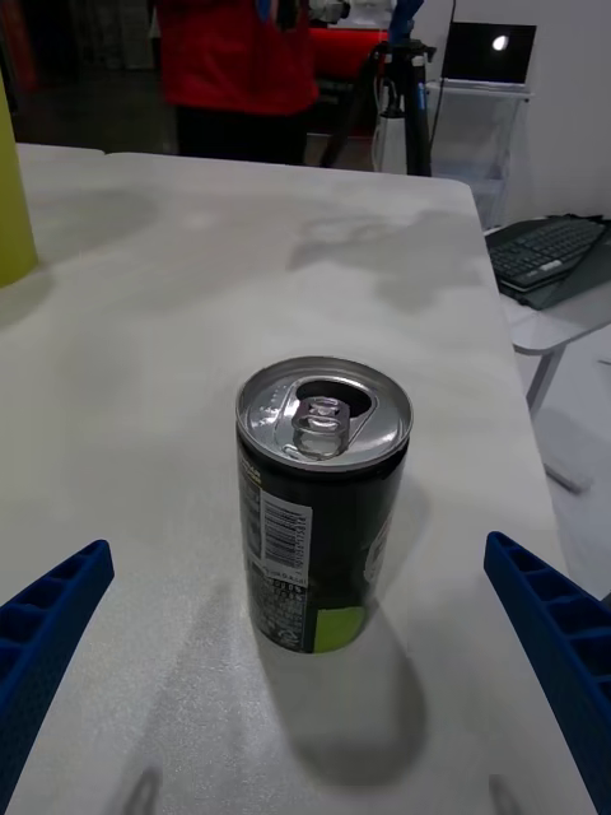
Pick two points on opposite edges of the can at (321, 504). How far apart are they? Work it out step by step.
Actual size ≈ 4.7 cm
Edges: (241, 504), (392, 504)
Size in pixels = 392 - 241 = 151 px
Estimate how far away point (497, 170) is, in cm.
228.5
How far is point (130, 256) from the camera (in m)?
0.50
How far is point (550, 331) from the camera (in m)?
0.76
